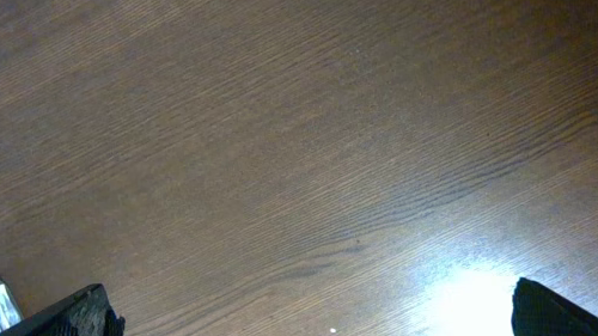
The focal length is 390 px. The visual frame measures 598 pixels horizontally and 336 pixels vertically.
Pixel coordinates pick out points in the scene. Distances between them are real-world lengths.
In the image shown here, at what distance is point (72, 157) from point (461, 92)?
1.224 ft

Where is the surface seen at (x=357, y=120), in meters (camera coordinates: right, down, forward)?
(0.055, -0.045, 0.368)

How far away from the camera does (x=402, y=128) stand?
0.369 m

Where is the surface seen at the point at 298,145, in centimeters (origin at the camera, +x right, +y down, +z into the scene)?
(-0.1, -2.2, 36.8)

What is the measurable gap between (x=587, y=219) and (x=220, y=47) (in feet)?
1.289

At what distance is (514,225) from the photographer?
37.8 centimetres

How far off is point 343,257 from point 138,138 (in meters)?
0.226

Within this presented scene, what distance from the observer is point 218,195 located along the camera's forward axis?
368 mm

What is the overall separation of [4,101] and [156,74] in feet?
0.474

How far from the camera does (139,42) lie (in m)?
0.359

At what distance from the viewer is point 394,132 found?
369 millimetres

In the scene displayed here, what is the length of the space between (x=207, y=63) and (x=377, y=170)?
0.620 ft

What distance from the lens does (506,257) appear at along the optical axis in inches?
14.94

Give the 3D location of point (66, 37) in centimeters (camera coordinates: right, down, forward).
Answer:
(-21.7, -12.2, 35.7)

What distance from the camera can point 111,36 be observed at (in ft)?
1.174

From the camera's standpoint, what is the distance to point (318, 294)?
376mm

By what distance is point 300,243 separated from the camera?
373 mm

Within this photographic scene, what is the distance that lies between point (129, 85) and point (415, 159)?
0.279 m
